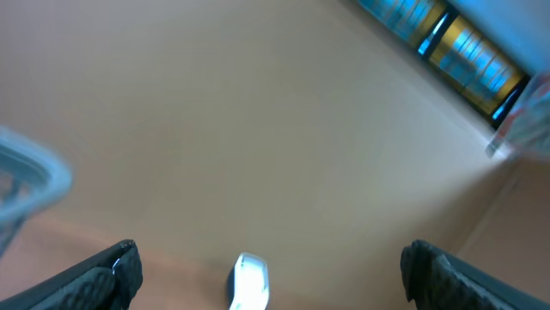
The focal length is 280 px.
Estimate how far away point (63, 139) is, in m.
0.609
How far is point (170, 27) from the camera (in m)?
0.598
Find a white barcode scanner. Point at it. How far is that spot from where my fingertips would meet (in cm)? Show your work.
Where the fingertips would meet: pixel (273, 254), depth ≈ 9.5 cm
White barcode scanner: pixel (247, 279), depth ≈ 71.2 cm
Forward = object depth − fingertip depth = 71.2 − 9.5 = 61.7 cm
Right of the fingertips ≈ -7.4 cm
Down from the fingertips ≈ 28.3 cm
Straight-line distance = √(forward² + right² + down²) = √(61.7² + (-7.4)² + 28.3²) = 68.3 cm
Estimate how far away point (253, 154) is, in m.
0.727
